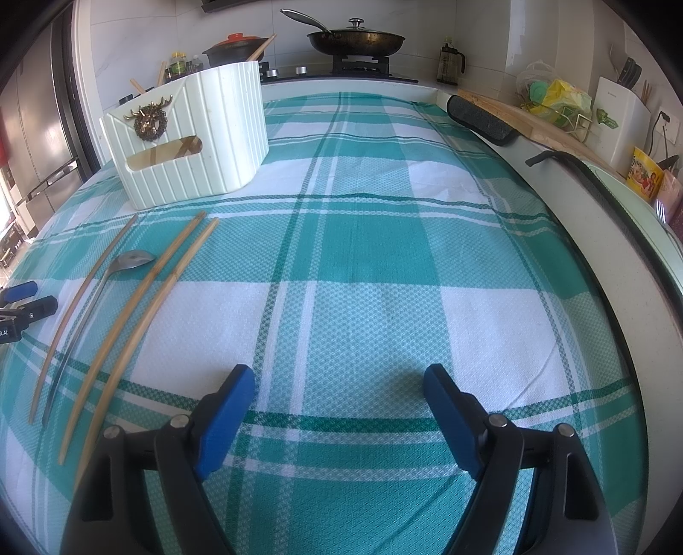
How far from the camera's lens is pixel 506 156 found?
0.848 feet

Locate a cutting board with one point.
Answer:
(548, 127)

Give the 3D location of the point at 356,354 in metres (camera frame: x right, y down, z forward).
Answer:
(0.009, 0.028, 0.124)

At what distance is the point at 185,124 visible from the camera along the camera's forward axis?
16.0 cm

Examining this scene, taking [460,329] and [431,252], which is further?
[431,252]

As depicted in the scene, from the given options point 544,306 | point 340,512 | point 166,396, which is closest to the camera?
point 340,512

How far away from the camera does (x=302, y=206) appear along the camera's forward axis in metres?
0.202

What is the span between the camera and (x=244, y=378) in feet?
0.334

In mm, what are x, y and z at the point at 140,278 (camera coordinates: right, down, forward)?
(-149, -12, 158)

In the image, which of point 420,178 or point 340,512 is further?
point 420,178

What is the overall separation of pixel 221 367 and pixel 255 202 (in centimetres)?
14.7

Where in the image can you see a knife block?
[618,111]

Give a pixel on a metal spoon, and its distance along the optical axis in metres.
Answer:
[136,259], 0.157 metres

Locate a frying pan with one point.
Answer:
(356, 38)

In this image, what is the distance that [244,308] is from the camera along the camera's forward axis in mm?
141

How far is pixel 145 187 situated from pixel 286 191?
157mm

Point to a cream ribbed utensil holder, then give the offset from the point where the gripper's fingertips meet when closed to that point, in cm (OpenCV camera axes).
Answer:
[192,141], offset (-12.8, -17.1, 4.6)

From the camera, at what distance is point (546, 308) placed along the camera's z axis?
135 millimetres

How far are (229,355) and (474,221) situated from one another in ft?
0.666

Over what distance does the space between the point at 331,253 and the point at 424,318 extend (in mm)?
71

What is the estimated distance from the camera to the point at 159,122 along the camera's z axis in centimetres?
15.1

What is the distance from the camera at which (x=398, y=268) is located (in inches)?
6.21
